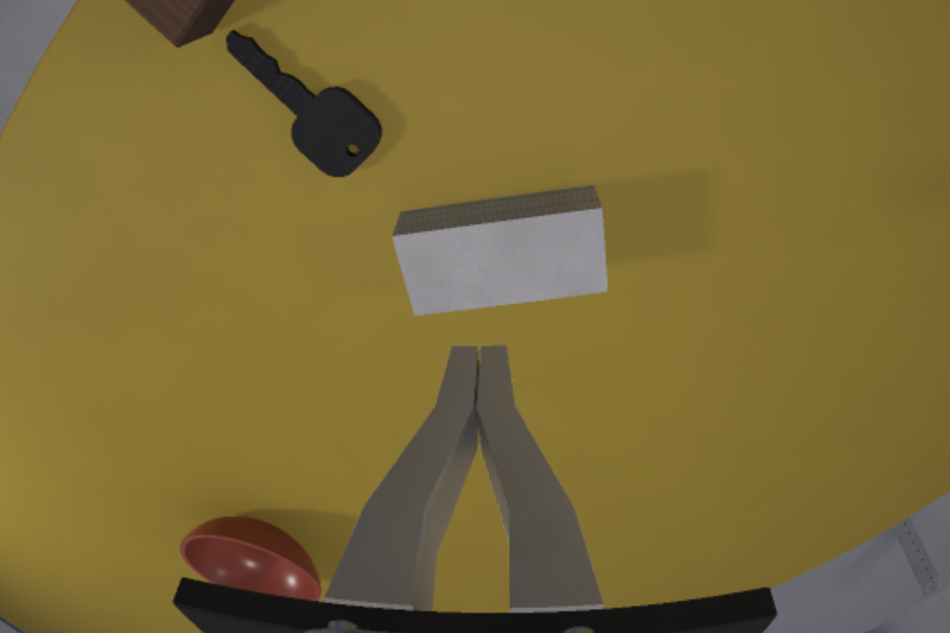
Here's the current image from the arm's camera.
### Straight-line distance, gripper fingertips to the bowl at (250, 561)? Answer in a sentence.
The gap between the jaw tips and the bowl at (250, 561) is about 27.1cm.

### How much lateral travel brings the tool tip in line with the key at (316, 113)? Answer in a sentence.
For the fingers to line up with the key at (316, 113), the hand should shift 5.0cm to the left.

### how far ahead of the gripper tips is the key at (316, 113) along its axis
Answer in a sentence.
Only counting the approach direction, the key at (316, 113) is forward of the fingertip plane by 5.4cm.

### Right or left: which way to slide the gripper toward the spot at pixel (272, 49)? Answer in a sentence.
To bring the tool in line with the spot at pixel (272, 49), nudge it left.

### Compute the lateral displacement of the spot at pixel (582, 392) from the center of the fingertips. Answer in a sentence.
The sideways correction needed to align the end effector with the spot at pixel (582, 392) is 3.5cm to the right.

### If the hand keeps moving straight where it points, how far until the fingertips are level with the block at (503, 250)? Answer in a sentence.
Projected onto the approach axis, the distance from the fingertips to the block at (503, 250) comes to 4.3cm.

